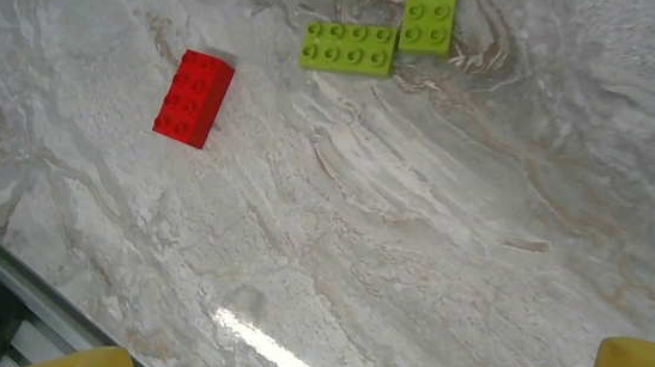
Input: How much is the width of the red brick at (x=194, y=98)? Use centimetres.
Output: 3.7 cm
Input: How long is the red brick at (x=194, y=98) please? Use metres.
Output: 0.064 m
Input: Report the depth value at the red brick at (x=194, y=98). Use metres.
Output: 0.321 m
